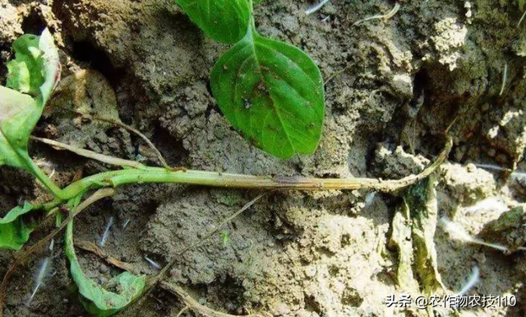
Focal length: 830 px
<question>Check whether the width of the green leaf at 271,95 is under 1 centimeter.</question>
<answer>no</answer>
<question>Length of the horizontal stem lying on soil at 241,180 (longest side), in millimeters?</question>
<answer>89 millimeters</answer>
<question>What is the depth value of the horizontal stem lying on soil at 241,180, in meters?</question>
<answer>0.19 meters</answer>
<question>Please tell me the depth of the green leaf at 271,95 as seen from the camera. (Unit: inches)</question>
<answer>7 inches</answer>
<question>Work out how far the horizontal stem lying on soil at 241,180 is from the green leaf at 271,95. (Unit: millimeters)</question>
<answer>22 millimeters</answer>
